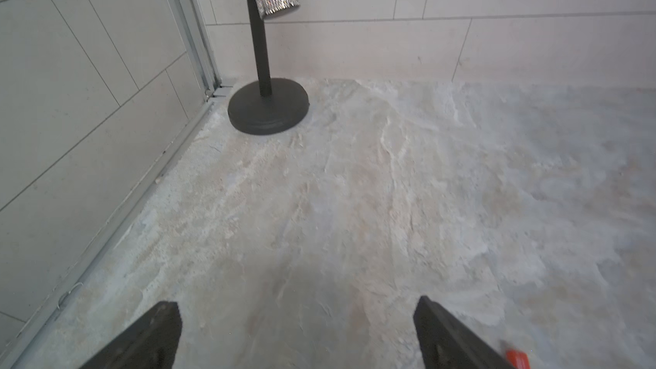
Question: sideways and vertical correction to aim the gripper at the orange-red battery (cm)? Answer in a sentence.
Answer: Before approaching the orange-red battery, the arm must first move 12.6 centimetres to the right and 7.3 centimetres down.

Question: How much reach is still needed along the approach axis to get level with the orange-red battery (cm)? Answer in a sentence.
Answer: The remaining forward travel before the fingers are even with the orange-red battery is 2.3 centimetres.

